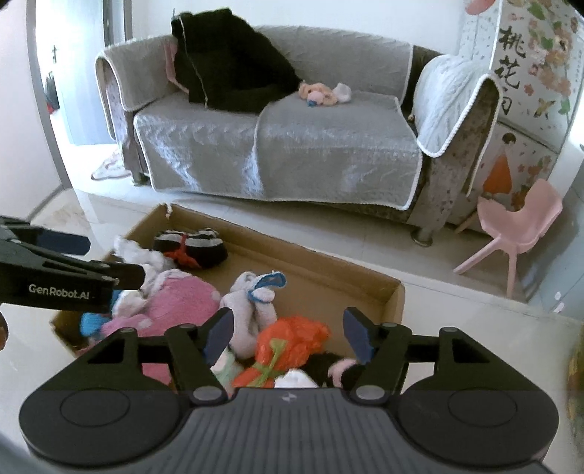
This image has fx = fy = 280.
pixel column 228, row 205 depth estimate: 118.5 cm
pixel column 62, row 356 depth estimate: 21.5 cm
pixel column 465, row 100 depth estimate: 62.3 cm
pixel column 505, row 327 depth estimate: 27.9 cm
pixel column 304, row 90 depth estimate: 107.6 cm
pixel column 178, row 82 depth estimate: 107.2 cm
